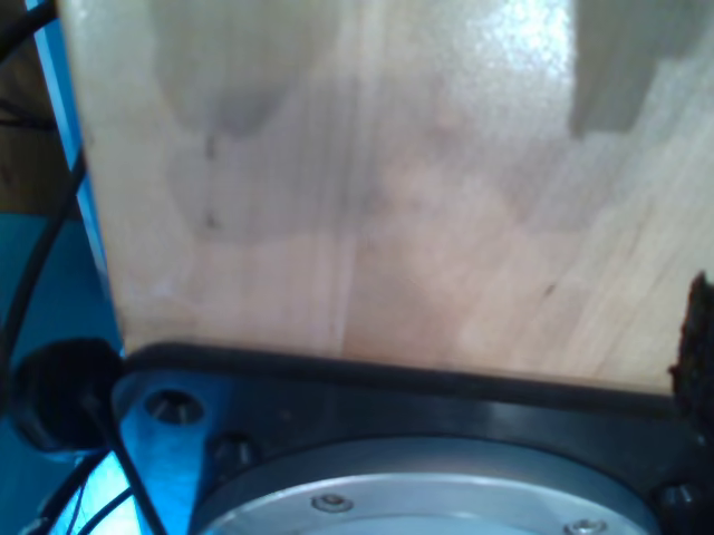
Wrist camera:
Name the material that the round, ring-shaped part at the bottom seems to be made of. Silvery metal
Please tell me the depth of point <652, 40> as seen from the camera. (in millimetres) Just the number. 90
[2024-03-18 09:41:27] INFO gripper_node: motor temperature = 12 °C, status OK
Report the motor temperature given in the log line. 12 °C
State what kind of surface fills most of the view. A light wooden surface
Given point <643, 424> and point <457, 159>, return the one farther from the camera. point <643, 424>
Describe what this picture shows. A pale wooden surface with soft shadows fills most of the view, with a black-edged mount holding a round silver part at the bottom and black cables along the left side.
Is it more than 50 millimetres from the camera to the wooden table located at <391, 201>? Yep.
